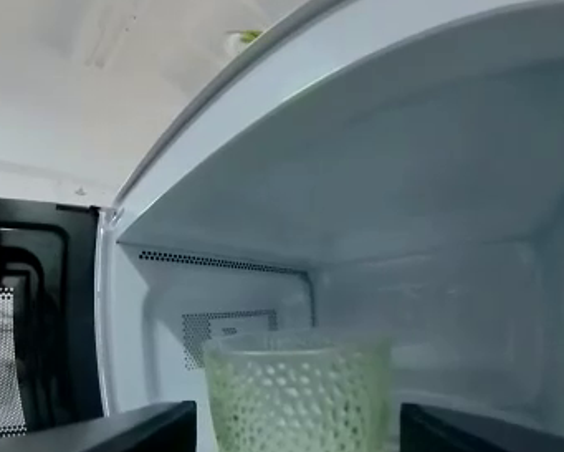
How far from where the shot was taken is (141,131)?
2.63 m

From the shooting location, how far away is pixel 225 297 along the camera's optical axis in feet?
0.83

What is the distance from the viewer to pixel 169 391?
0.17 metres

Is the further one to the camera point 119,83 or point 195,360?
point 119,83

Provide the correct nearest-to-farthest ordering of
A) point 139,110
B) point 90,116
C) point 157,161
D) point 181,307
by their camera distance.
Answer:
1. point 157,161
2. point 181,307
3. point 90,116
4. point 139,110

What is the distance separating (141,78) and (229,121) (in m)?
3.48

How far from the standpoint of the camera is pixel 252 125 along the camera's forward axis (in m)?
0.08

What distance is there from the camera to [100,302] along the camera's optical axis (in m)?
0.15

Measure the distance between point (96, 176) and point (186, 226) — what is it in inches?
108.64

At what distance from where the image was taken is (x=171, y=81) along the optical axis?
2872 millimetres

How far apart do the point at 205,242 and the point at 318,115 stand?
155mm

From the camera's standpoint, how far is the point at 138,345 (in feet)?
0.53

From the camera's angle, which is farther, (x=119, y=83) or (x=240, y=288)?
(x=119, y=83)

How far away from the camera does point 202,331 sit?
0.731 feet

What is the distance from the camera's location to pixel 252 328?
0.902 ft

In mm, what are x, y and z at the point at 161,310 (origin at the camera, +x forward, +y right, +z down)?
(189, -102, 67)

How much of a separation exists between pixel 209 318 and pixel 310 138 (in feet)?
0.68

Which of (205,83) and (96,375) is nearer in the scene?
(205,83)

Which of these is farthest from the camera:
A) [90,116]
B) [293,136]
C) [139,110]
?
[139,110]

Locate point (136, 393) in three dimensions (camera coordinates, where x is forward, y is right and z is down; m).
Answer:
(0.148, -0.116, 0.122)

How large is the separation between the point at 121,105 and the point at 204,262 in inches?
122.84

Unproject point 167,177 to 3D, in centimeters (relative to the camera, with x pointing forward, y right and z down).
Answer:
(11.7, -5.4, -2.4)
